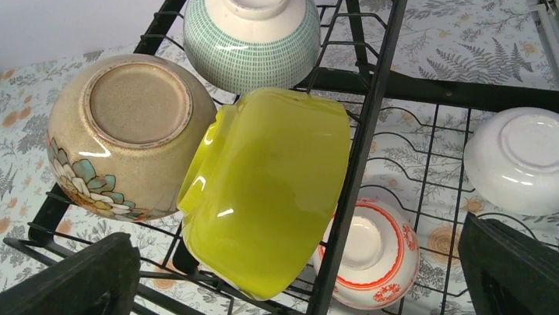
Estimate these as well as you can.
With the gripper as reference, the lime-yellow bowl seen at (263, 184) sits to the left.
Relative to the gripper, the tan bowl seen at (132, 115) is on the left.
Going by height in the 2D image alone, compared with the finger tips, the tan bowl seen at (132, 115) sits higher.
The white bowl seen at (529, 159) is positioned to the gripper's right.
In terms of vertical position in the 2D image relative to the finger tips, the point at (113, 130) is further up.
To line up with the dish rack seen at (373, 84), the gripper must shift right.
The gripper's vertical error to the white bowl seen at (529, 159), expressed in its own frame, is 3 inches down.
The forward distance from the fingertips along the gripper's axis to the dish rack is 4 inches.
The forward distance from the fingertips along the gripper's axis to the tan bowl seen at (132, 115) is 4 inches.
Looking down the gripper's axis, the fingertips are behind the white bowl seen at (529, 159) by 8 inches.
